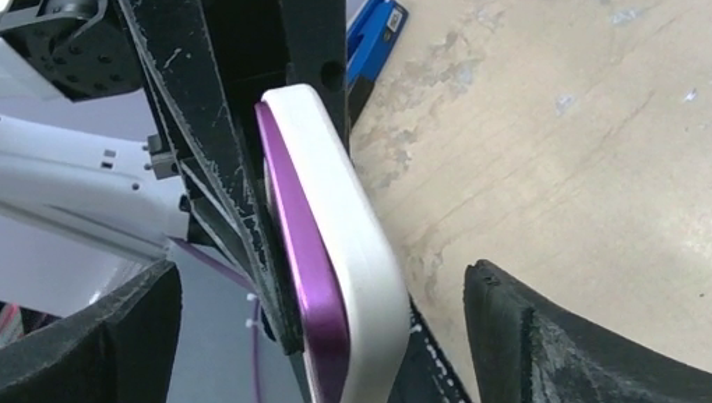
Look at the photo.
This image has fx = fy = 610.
### How far does the camera sit from the point at (471,364)? Measure in centimeters.
40.8 cm

### please estimate depth for the point at (591,303)
Measure in centimeters.
36.2 cm

### Estimate the real-world distance between the point at (245,87) and the point at (229,62). Measure in centimeters.
0.9 cm

